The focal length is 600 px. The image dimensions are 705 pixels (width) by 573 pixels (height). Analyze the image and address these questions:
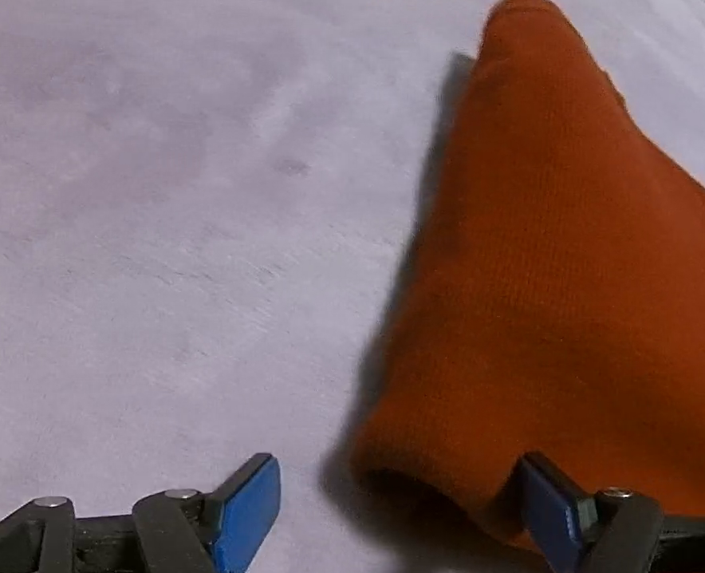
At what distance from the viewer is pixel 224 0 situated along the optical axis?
0.248 m

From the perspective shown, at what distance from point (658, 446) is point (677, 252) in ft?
0.267

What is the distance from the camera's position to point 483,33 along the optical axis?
0.254 meters

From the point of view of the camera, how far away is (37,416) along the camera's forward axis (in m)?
0.143

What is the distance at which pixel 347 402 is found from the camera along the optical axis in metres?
0.182

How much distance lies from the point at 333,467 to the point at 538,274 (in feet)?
0.272

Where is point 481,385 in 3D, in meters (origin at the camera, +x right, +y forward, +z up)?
(0.034, 0.155, -0.026)

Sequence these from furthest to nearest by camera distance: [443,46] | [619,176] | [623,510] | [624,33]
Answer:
[624,33]
[443,46]
[619,176]
[623,510]

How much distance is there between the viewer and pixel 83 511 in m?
0.137

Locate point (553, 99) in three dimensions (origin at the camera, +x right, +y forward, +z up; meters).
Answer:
(0.077, 0.216, 0.074)

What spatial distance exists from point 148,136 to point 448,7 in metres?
0.205

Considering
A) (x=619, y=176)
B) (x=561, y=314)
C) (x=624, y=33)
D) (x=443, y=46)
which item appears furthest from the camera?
(x=624, y=33)

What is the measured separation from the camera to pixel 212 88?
221mm

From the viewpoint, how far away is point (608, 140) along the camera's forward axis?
0.698 ft

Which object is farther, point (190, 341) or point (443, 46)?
point (443, 46)

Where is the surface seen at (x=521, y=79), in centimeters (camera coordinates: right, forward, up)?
(6.6, 22.2, 8.3)

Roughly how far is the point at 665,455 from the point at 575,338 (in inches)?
2.11

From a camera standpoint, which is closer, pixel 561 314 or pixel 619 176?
pixel 561 314

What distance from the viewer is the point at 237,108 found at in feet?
0.723

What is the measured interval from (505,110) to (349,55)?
8.6 cm

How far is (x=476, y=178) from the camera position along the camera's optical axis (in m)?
0.196

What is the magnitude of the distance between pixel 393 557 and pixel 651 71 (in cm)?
41.3

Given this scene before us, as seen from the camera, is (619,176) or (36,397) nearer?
(36,397)
